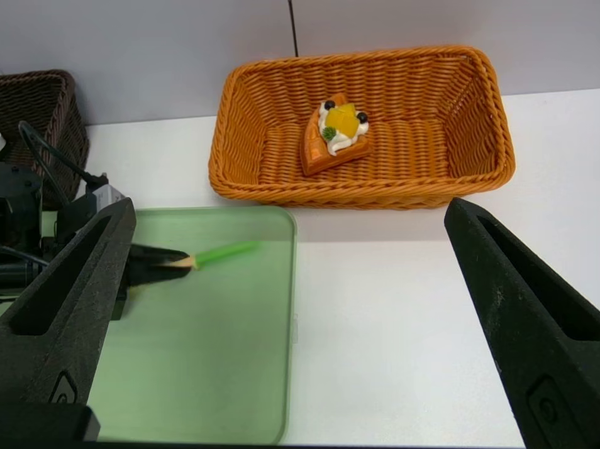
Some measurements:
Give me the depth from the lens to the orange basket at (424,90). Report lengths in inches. 19.1 in from the camera.
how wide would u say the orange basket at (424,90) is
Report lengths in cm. 18.2 cm, roughly.
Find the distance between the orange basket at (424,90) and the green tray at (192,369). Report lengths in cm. About 41.5 cm, straight-line.
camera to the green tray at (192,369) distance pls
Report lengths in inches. Approximately 16.5 in.
